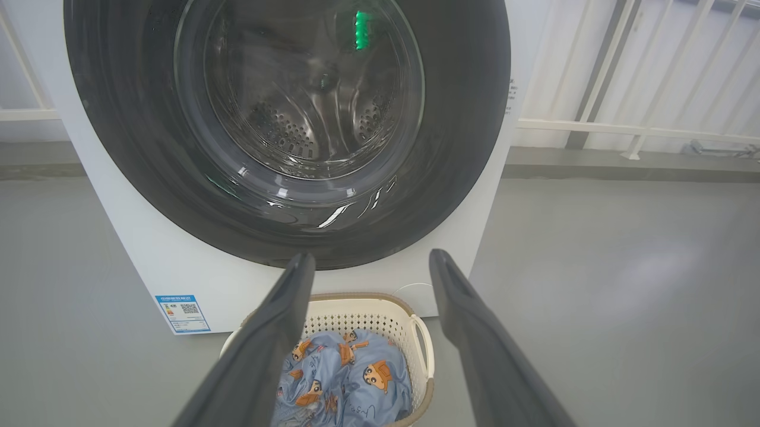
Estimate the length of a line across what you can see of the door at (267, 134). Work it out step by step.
True span: about 48.9 cm
Edges: (97, 134), (497, 134)
Apparent span = 497 - 97 = 400 px
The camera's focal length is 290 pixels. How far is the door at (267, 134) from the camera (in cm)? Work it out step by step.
Depth = focal length * true span / apparent span = 290 * 48.9 / 400 = 35.5 cm
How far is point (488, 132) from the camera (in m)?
0.375
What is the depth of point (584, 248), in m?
0.961
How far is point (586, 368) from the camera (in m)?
0.606
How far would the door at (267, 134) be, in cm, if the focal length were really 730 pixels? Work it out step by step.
Depth = focal length * true span / apparent span = 730 * 48.9 / 400 = 89.2 cm
